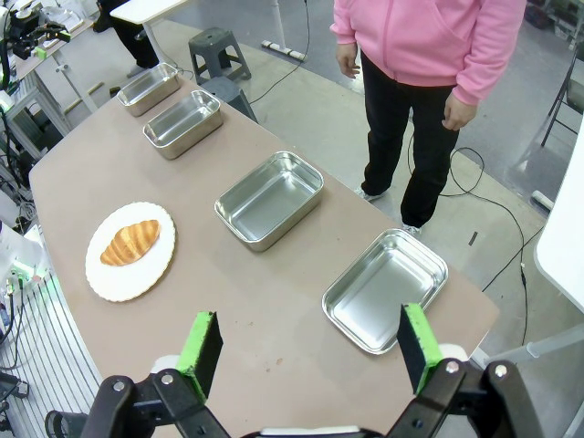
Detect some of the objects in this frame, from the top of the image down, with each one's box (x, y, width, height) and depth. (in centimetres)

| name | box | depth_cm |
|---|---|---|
| white table | [262, 0, 45, 62] | 244.6 |
| gray plastic stool | [189, 27, 62, 58] | 197.4 |
| rectangular metal tray | [118, 63, 62, 54] | 91.6 |
| gray plastic stool | [203, 77, 54, 46] | 160.7 |
| rectangular metal tray | [143, 90, 80, 70] | 79.8 |
| white table | [473, 120, 111, 318] | 49.9 |
| rectangular metal tray | [214, 151, 110, 100] | 63.4 |
| white plate | [86, 203, 89, 99] | 57.4 |
| croissant | [100, 220, 61, 46] | 59.1 |
| rectangular metal tray | [322, 229, 126, 126] | 51.7 |

